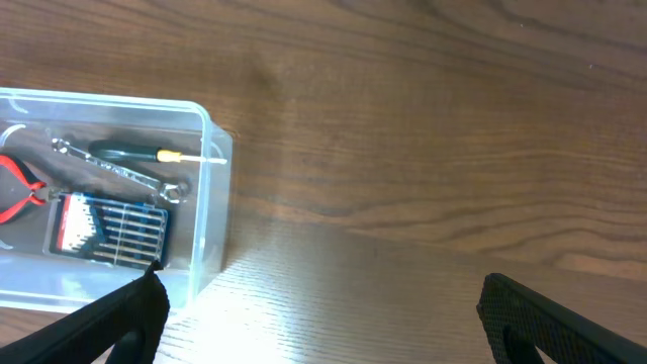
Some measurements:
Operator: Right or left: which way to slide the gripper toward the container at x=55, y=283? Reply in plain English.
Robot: Left.
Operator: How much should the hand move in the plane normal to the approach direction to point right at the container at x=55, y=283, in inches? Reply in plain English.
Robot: The gripper should go 11.5 in left and 7.1 in down.
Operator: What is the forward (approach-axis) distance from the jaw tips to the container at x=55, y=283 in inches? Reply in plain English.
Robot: Roughly 8.0 in.
